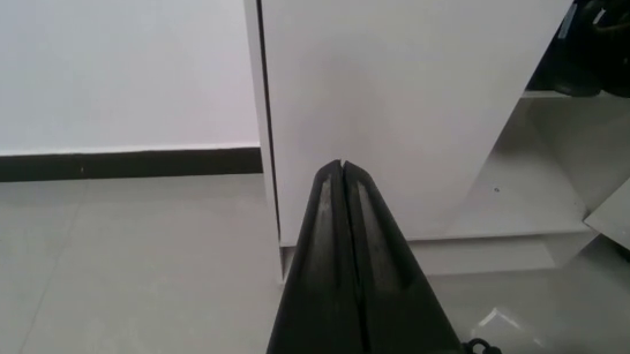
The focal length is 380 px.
> Can you tell how much farther the camera is from the spot at pixel [489, 325] than from the spot at pixel [490, 77]? [centimeters] Roughly is fine.
23
> The spot at pixel [1, 323] — depth? [centimeters] Roughly is fine.
51
> In this picture, how far from the camera is the spot at pixel [74, 45]? [centimeters] Roughly is fine.
50
